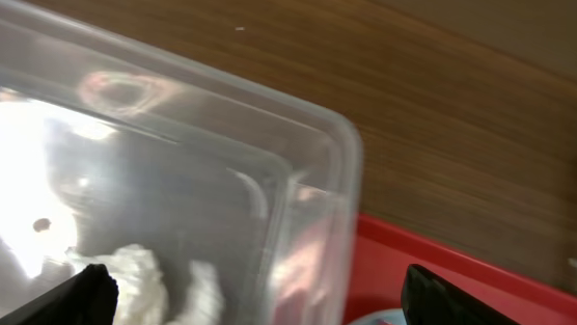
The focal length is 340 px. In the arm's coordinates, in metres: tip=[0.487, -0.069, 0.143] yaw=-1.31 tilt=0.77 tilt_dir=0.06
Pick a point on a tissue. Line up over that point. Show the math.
Tissue: pixel (140, 287)
Going straight down, the gripper lands at: (219, 272)
Error right in the image ≈ -0.045 m
Error up in the image ≈ -0.008 m
Image right, in the arm's axes = (cos(yaw), sin(yaw)) = (cos(-1.31), sin(-1.31)) = (0.258, -0.966)
Image up, in the arm's axes = (-sin(yaw), cos(yaw)) = (0.966, 0.258)
Move = error right · image right + error up · image up = -0.045 · (0.258, -0.966) + (-0.008) · (0.966, 0.258) = (-0.019, 0.041) m
Target = tip + move = (0.487, -0.069) + (-0.019, 0.041) = (0.468, -0.028) m
Distance to move = √((-0.019)² + 0.041²) = 0.045 m
Lined up before moving (within 0.02 m)? 0.045 ≥ 0.02, so no
